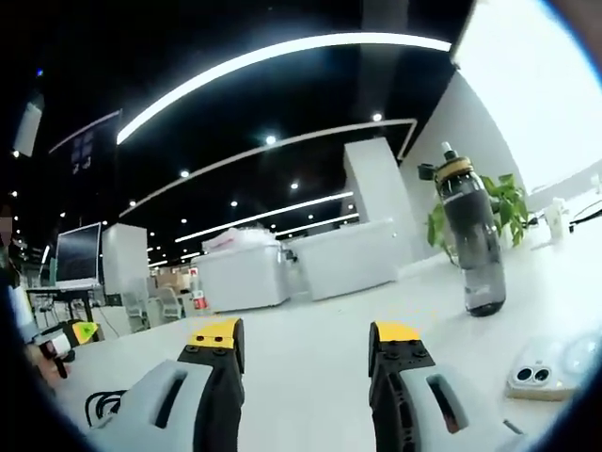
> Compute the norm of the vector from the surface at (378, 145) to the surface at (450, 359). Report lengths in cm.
about 324.7 cm
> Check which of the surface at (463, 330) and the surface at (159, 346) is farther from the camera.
the surface at (159, 346)
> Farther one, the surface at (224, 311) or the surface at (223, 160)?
the surface at (223, 160)
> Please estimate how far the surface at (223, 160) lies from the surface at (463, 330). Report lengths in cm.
about 339.2 cm
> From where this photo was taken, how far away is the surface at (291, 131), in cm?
about 274.9 cm
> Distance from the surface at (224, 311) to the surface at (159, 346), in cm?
about 45.6 cm
